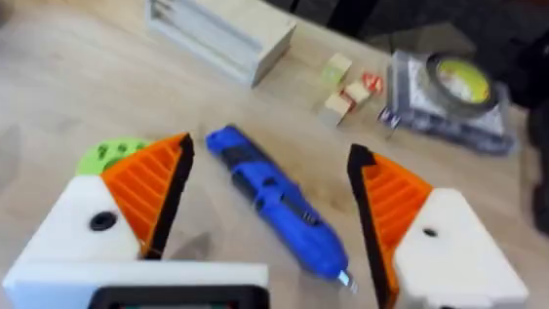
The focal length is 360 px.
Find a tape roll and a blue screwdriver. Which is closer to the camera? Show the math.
Tape roll: at (458, 85), depth ~ 54.5 cm
Blue screwdriver: at (278, 201), depth ~ 36.8 cm
Comparison: 36.8 < 54.5
Answer: blue screwdriver
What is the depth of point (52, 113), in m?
0.406
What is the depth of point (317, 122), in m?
0.491
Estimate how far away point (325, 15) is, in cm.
208.1
